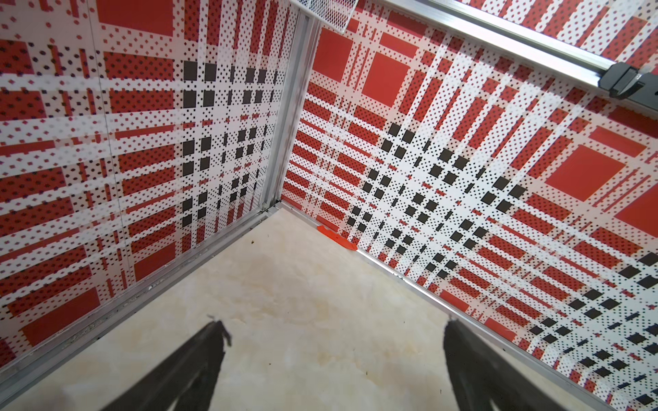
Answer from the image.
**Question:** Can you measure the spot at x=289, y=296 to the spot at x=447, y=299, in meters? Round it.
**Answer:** It's about 0.41 m.

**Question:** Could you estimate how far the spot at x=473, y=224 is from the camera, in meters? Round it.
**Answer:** I'd estimate 0.49 m.

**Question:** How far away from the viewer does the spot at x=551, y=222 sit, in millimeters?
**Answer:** Close to 429 mm.

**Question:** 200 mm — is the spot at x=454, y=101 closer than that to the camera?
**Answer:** No.

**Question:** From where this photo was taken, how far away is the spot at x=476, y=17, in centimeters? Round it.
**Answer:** Approximately 33 cm.

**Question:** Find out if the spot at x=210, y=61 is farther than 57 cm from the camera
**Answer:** No.

